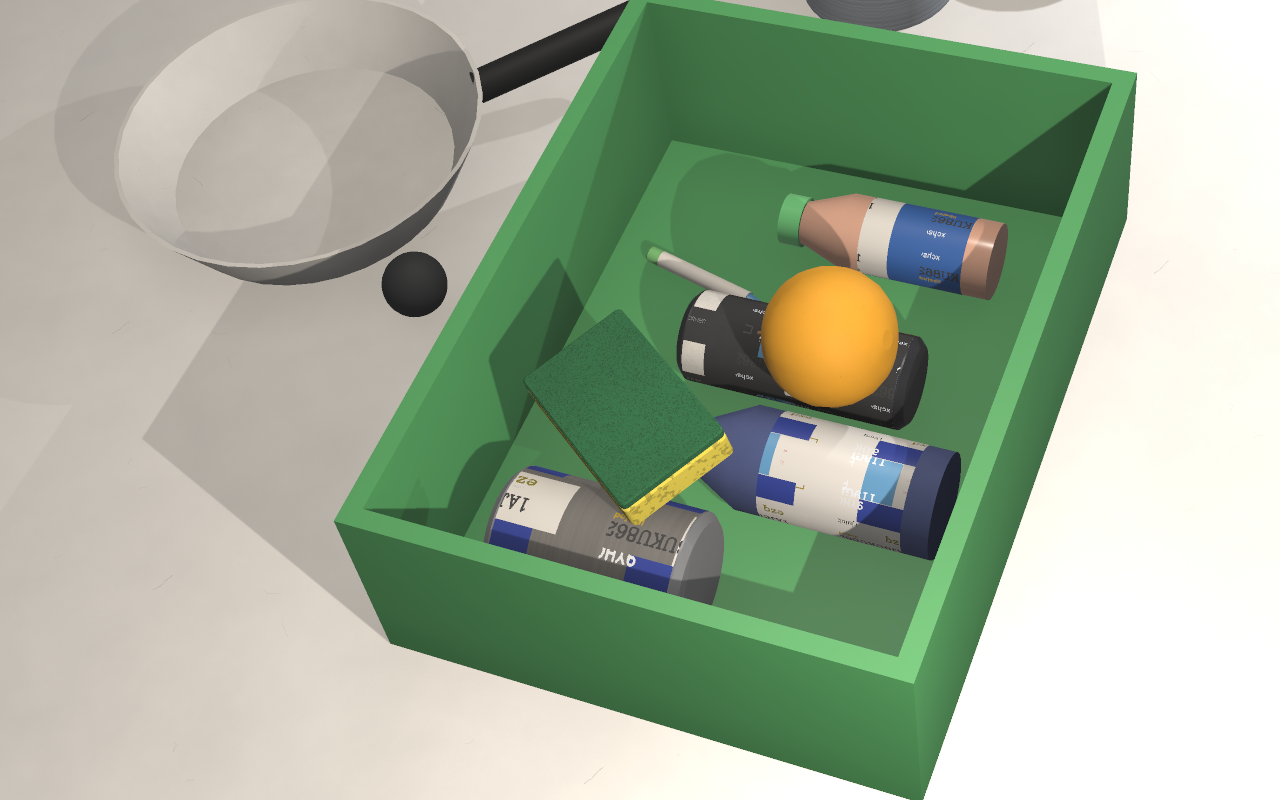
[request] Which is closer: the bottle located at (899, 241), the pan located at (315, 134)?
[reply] bottle
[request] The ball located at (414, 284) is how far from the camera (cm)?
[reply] 122
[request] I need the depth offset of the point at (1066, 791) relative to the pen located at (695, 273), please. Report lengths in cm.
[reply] -22
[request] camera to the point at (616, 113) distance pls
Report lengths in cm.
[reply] 121
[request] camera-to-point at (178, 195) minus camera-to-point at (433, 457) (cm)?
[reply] 26
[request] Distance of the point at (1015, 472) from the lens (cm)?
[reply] 105
